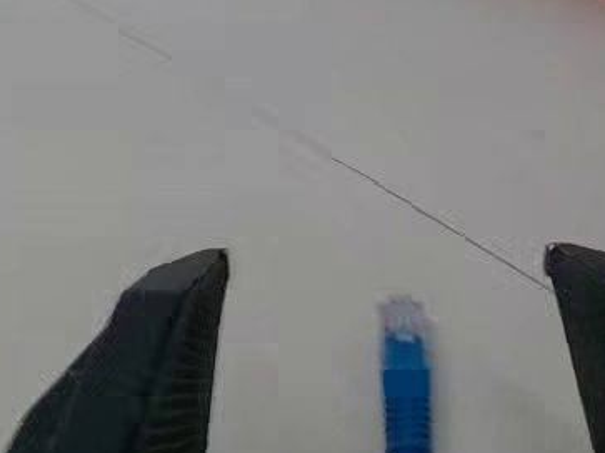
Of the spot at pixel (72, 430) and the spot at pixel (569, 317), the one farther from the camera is the spot at pixel (569, 317).
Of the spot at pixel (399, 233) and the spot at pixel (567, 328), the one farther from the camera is the spot at pixel (399, 233).
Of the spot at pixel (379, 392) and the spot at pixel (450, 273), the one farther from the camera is the spot at pixel (450, 273).
